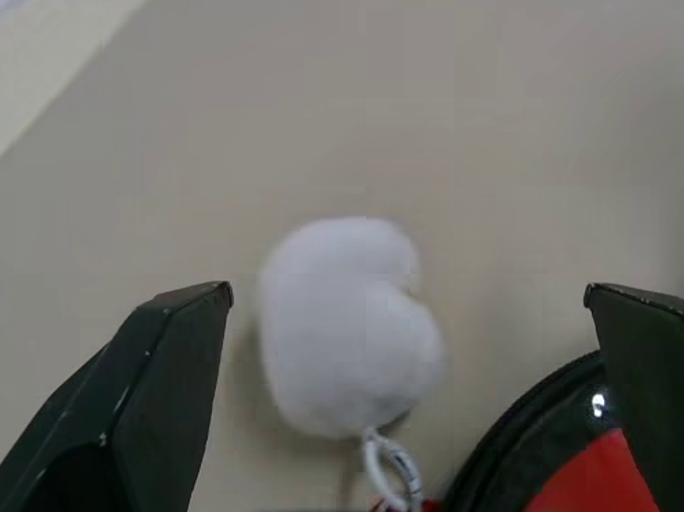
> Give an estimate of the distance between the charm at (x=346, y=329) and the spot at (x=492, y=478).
2.2 inches
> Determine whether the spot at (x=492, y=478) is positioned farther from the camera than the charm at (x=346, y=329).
no
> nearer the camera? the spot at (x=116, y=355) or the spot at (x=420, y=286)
the spot at (x=116, y=355)
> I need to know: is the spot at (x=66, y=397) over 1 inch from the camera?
yes
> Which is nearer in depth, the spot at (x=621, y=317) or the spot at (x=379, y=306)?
the spot at (x=621, y=317)
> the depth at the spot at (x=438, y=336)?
6.3 inches
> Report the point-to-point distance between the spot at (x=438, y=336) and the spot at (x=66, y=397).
4.5 inches
